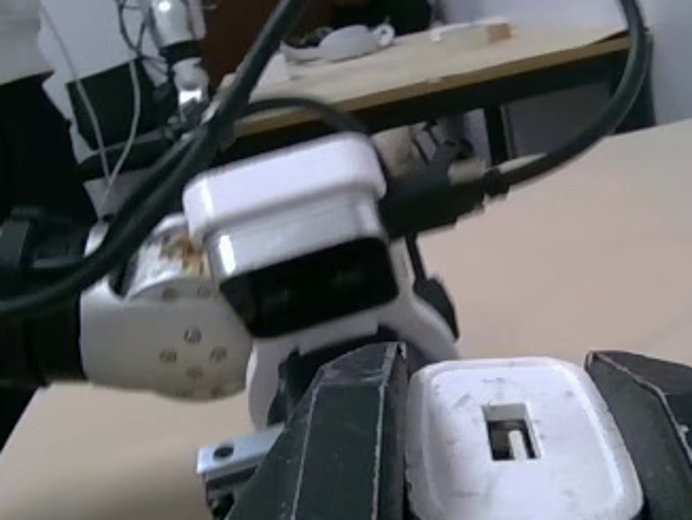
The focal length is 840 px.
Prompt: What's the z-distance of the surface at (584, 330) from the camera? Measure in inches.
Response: 15.1 inches.

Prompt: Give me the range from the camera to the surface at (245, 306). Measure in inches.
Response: The depth is 8.5 inches.

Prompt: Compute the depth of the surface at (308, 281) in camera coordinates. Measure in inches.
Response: I'd say 8.2 inches.

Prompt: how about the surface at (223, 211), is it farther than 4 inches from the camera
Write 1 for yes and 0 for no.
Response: 1

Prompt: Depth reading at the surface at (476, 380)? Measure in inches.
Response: Close to 3.6 inches.

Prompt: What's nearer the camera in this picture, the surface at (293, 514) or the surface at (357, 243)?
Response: Should be the surface at (293, 514).

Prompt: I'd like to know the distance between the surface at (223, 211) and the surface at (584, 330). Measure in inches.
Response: ~9.2 inches

